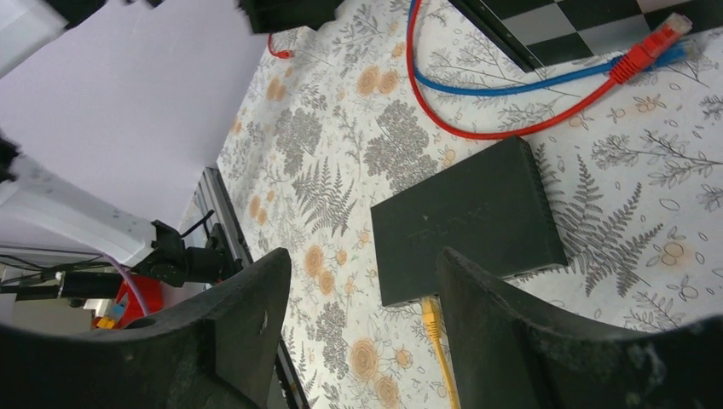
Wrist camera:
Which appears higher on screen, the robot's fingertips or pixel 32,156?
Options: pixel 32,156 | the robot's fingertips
pixel 32,156

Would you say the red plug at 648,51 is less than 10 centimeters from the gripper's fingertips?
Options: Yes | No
No

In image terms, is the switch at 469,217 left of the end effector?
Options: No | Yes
No

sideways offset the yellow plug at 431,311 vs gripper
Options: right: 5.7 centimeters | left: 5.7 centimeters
right: 5.7 centimeters

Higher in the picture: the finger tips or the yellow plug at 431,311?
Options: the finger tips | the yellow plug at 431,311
the finger tips

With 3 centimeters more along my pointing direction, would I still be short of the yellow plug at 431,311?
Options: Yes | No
Yes

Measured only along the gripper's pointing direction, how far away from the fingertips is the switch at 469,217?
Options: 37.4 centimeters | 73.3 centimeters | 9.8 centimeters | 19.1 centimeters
9.8 centimeters

